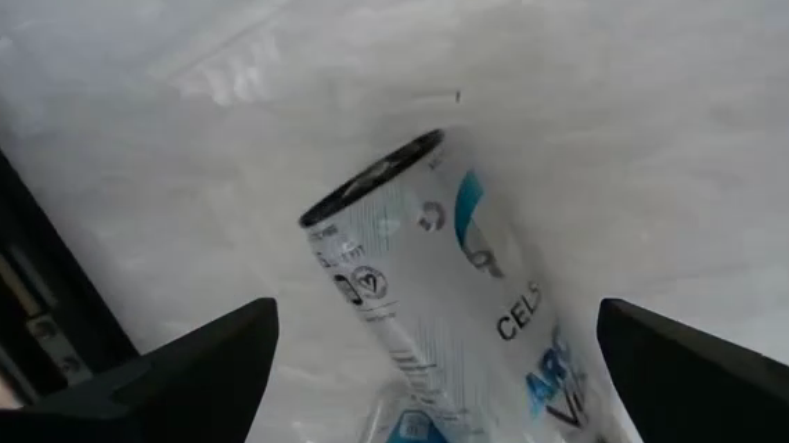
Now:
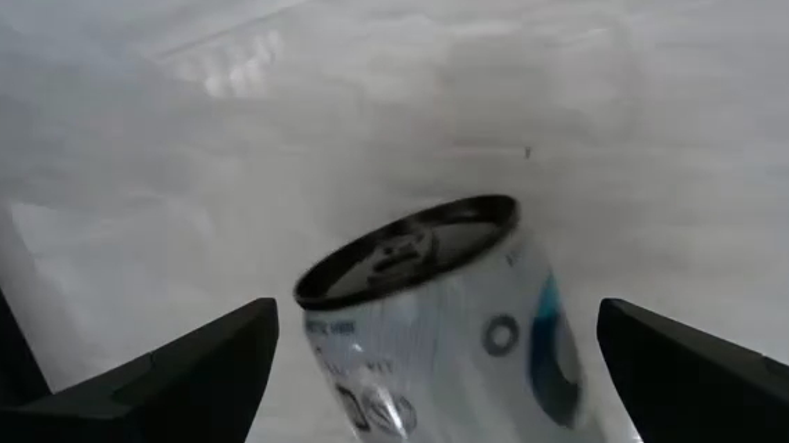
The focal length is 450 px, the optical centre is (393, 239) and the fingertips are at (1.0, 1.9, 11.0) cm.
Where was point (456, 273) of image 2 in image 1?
[393, 180]
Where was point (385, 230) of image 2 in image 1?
[362, 173]
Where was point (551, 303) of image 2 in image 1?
[471, 190]
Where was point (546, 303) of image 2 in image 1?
[466, 190]
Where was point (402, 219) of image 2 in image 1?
[374, 164]
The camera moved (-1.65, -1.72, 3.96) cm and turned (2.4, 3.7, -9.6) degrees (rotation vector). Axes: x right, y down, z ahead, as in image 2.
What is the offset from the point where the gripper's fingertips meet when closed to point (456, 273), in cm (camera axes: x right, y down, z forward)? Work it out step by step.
Match in image 1: (393, 180)
Lens distortion: small
With the camera's turn undone = (393, 180) rotated by (-2.4, -3.7, 9.6) degrees = (372, 197)
Parallax in x = 372 − 456 = -84 px
Pixels from centre = 372 − 393 = -21 px
Depth = (focal length × move right − pixels from centre × move ahead) ÷ parallax = (450 × (-1.65) − (-21) × 3.96) ÷ (-84) = (-742.5 − (-83.16)) ÷ (-84) = -659.34 ÷ (-84) = 7.8 cm
Right of the camera = (x − centre x) × depth ÷ focal length = (456 − 393) × 7.8 ÷ 450 = 1.1 cm
Down from the camera = (y − centre y) × depth ÷ focal length = (273 − 239) × 7.8 ÷ 450 = 0.6 cm
Offset = (right, down, depth) − fingertips = (1.1, 0.6, 7.8) − (1.0, 1.9, 11.0) = (0.1, -1.3, -3.2) cm
Between the fingers? no
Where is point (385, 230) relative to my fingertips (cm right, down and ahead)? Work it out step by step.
Match in image 1: (362, 173)
Lens distortion: small
With the camera's turn undone = (362, 173) rotated by (-2.4, -3.7, 9.6) degrees = (343, 185)
Parallax in y = 185 − 230 = -45 px
Pixels from centre = 185 − 239 = -54 px
Depth = (focal length × move down − pixels from centre × move ahead) ÷ parallax = (450 × (-1.72) − (-54) × 3.96) ÷ (-45) = (-774 − (-213.84)) ÷ (-45) = -560.16 ÷ (-45) = 12.4 cm
Right of the camera = (x − centre x) × depth ÷ focal length = (385 − 393) × 12.4 ÷ 450 = -0.2 cm
Down from the camera = (y − centre y) × depth ÷ focal length = (230 − 239) × 12.4 ÷ 450 = -0.2 cm
Offset = (right, down, depth) − fingertips = (-0.2, -0.2, 12.4) − (1.0, 1.9, 11.0) = (-1.2, -2.1, 1.4) cm
Between the fingers? no
